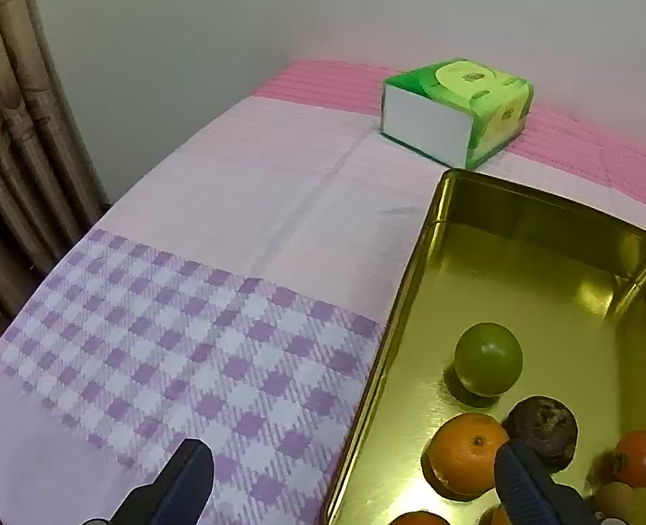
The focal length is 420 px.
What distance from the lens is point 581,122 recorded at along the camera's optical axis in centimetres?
43.3

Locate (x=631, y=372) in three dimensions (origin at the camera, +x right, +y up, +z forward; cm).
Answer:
(19.4, -6.2, 20.2)

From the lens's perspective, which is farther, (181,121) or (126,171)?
(126,171)

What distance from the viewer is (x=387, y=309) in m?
0.243

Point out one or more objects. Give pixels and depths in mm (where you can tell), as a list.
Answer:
- dark fruit (544, 431): 159 mm
- green tissue pack (458, 111): 312 mm
- green fruit (488, 359): 183 mm
- gold-lined toffee tin (411, 293)

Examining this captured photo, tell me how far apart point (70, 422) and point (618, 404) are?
1.072 ft

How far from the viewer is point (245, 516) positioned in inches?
6.48

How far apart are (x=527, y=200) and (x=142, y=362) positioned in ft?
0.873

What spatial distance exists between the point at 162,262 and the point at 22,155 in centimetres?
82.2

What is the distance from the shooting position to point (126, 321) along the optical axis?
0.817 feet

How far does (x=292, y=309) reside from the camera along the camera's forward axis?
0.245 metres

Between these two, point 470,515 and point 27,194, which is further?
point 27,194

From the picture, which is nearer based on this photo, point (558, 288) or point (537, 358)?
point (537, 358)

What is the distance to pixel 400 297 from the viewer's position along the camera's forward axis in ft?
0.617

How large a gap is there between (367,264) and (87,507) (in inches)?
8.82

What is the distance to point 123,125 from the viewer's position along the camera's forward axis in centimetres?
82.5

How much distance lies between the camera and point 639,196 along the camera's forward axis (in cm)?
33.3

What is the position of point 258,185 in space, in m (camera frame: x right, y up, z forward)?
(-0.053, 0.064, 0.336)
